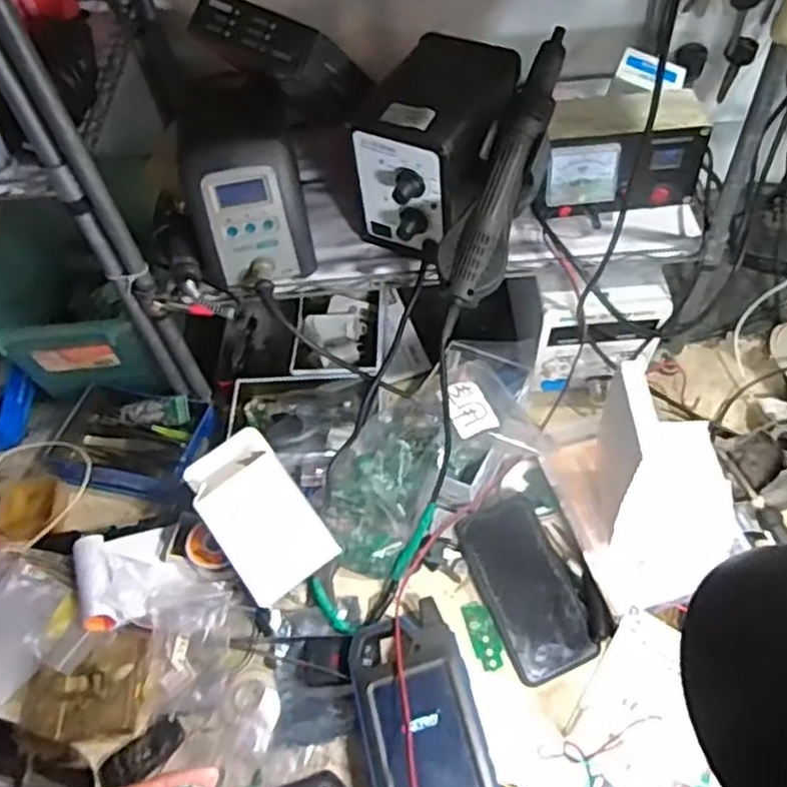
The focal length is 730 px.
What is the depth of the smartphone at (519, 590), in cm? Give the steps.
Edges: (485, 504), (567, 673)
Physical span across the view ~ 17.3 cm
Apparent span = sqrt((567 - 485)**2 + (673 - 504)**2) = 188 px
Distance from the camera = focal length * physical span / apparent span = 730 * 17.3 / 188 = 67.2 cm
